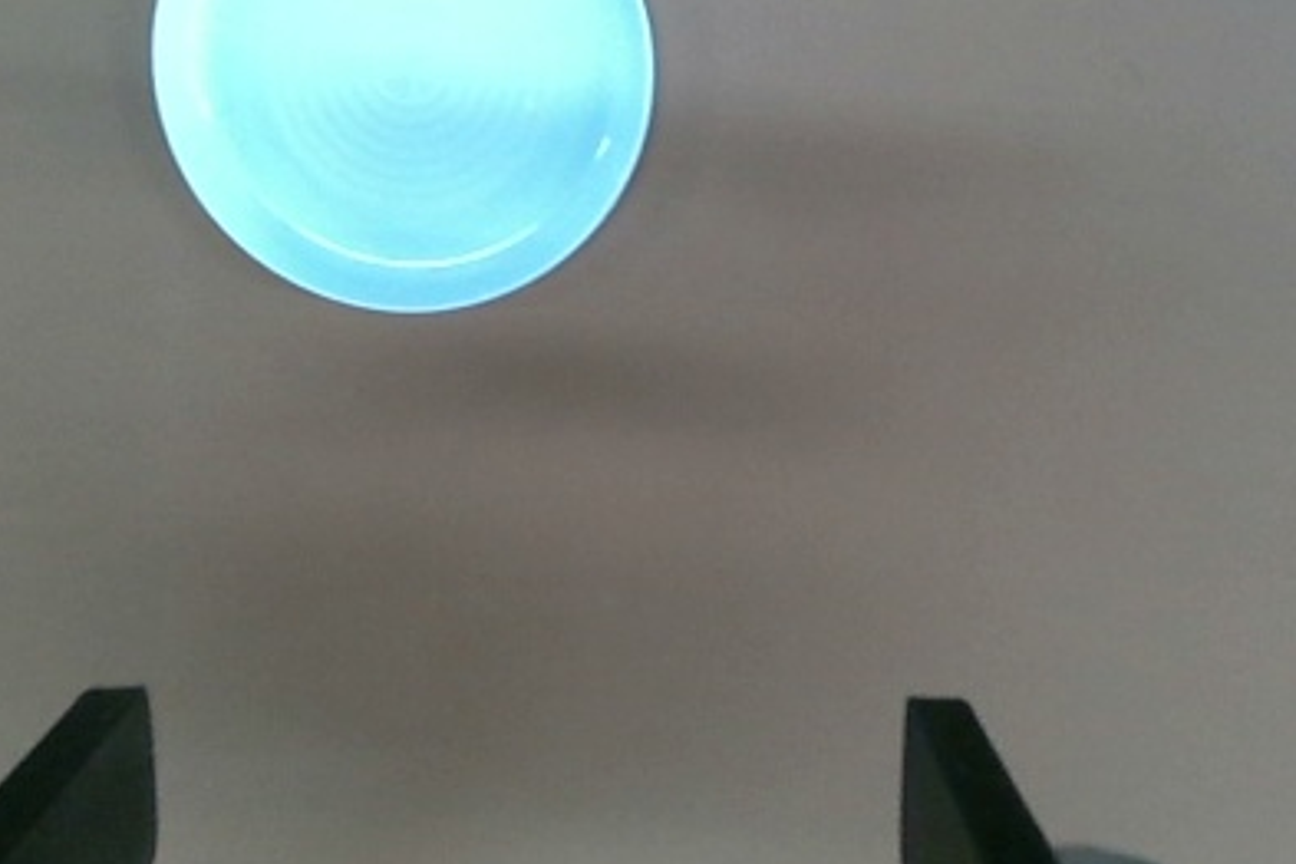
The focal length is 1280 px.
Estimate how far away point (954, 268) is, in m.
0.52
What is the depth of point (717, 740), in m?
0.57
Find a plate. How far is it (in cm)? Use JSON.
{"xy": [403, 64], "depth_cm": 49.0}
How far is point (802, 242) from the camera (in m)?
0.52
